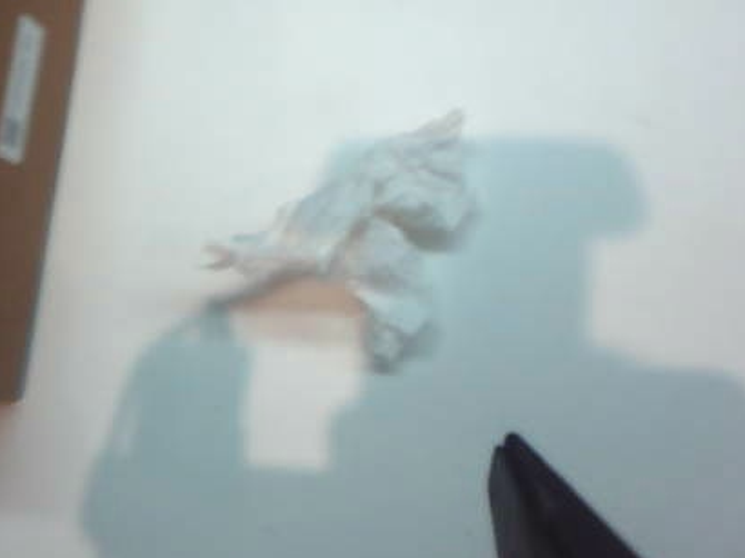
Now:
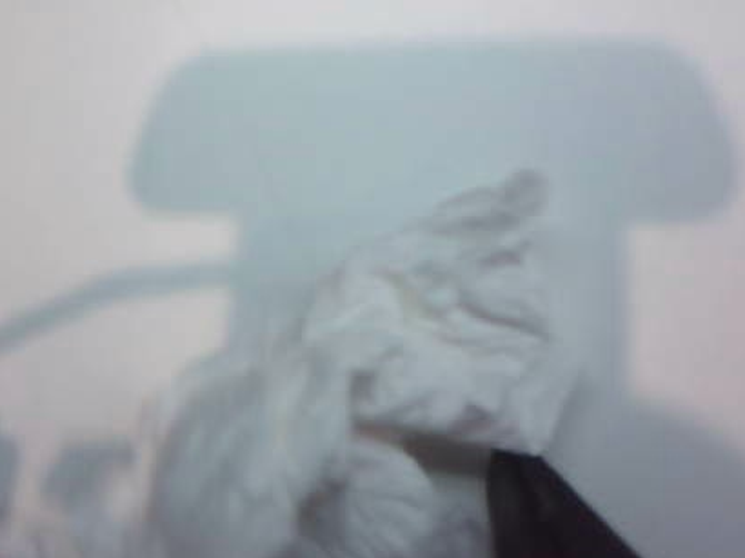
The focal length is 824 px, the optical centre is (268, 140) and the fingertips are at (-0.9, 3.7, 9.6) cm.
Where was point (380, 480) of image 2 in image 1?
[382, 234]
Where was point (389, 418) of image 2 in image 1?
[389, 205]
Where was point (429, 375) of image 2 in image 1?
[406, 188]
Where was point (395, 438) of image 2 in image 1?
[390, 218]
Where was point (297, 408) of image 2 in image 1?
[352, 189]
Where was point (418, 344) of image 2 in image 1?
[403, 180]
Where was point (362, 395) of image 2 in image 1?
[379, 194]
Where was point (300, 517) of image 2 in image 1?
[350, 234]
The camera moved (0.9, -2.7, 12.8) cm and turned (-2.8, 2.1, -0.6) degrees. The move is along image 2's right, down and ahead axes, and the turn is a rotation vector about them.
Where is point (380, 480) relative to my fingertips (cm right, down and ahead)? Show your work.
Match in image 1: (382, 234)
Lens distortion: small
Without the rotation = (382, 234) rotated by (2.8, -2.1, 0.6) degrees = (350, 194)
Shift in y = 194 - 480 = -286 px
Pixels from centre = 194 - 140 = 54 px
Depth = (focal length * move down - pixels from centre * move ahead) / shift = (824 * (-2.7) - 54 * 12.8) / (-286) = (-2224.8 - 691.2) / (-286) = -2916 / (-286) = 10.2 cm
Right of the camera = (x - centre x) * depth / focal length = (380 - 268) * 10.2 / 824 = 1.4 cm
Down from the camera = (y - centre y) * depth / focal length = (480 - 140) * 10.2 / 824 = 4.2 cm
From the fingertips = (right, down, depth) - fingertips = (1.4, 4.2, 10.2) - (-0.9, 3.7, 9.6) = (2.3, 0.5, 0.6) cm
Between the fingers? maybe
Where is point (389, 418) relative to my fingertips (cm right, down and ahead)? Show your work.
Match in image 1: (389, 205)
Lens distortion: small
Without the rotation = (389, 205) rotated by (2.8, -2.1, 0.6) degrees = (358, 165)
Shift in y = 165 - 418 = -253 px
Pixels from centre = 165 - 140 = 25 px
Depth = (focal length * move down - pixels from centre * move ahead) / shift = (824 * (-2.7) - 25 * 12.8) / (-253) = (-2224.8 - 320) / (-253) = -2544.8 / (-253) = 10.1 cm
Right of the camera = (x - centre x) * depth / focal length = (389 - 268) * 10.1 / 824 = 1.5 cm
Down from the camera = (y - centre y) * depth / focal length = (418 - 140) * 10.1 / 824 = 3.4 cm
From the fingertips = (right, down, depth) - fingertips = (1.5, 3.4, 10.1) - (-0.9, 3.7, 9.6) = (2.4, -0.3, 0.5) cm
Between the fingers? maybe
